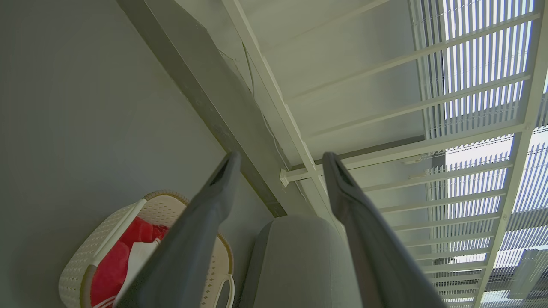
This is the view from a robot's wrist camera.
How much distance separates the camera from the spot at pixel x=183, y=202? -> Roughly 40.6 centimetres from the viewpoint.
